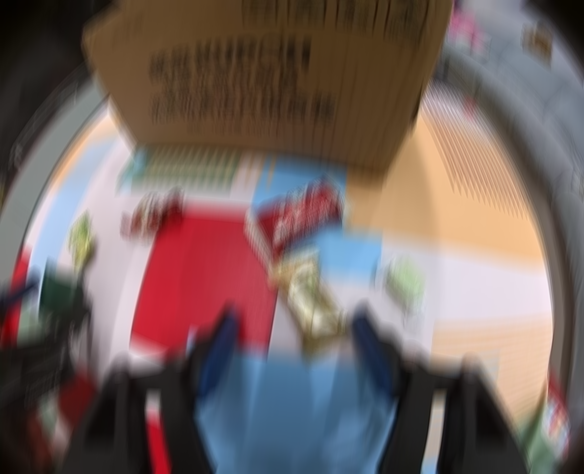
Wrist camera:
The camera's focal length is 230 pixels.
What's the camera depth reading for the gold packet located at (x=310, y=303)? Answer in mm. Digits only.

115

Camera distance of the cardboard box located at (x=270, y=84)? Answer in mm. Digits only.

98

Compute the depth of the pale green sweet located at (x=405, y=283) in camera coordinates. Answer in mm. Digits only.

121

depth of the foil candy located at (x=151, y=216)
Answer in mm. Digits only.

130

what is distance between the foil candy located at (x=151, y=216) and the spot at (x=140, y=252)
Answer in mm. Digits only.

30

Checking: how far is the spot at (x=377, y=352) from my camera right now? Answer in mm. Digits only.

83

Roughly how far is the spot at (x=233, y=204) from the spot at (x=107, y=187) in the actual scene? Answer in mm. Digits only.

155

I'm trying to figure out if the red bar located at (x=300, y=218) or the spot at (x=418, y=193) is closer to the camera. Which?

red bar located at (x=300, y=218)

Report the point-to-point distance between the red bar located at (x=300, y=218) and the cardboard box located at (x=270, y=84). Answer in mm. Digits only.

80

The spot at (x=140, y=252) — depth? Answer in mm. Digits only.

139

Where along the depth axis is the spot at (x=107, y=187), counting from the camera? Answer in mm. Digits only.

165

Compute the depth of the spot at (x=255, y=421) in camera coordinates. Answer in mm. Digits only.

100

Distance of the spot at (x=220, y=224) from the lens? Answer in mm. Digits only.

146

